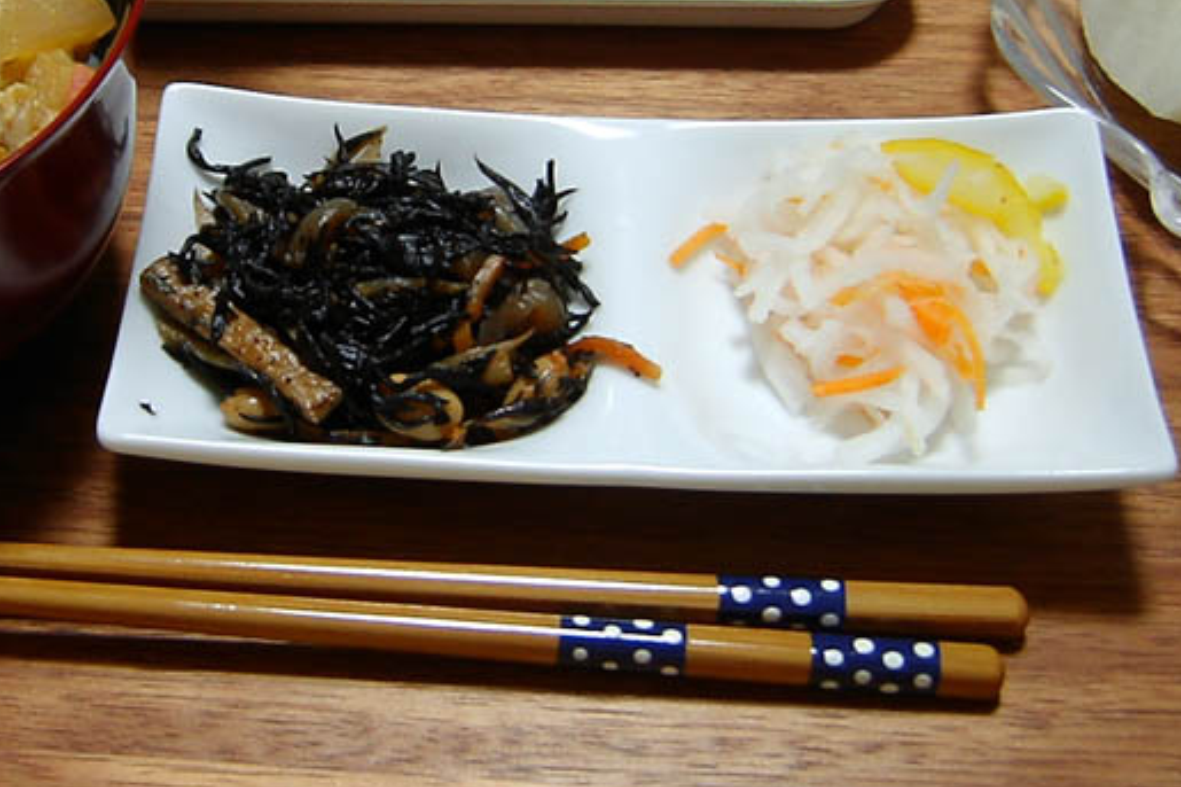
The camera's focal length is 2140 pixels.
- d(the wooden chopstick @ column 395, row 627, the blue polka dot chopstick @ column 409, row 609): 0.5cm
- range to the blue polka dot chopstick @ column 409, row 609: 34.0cm
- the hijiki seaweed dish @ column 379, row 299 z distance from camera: 37.3cm
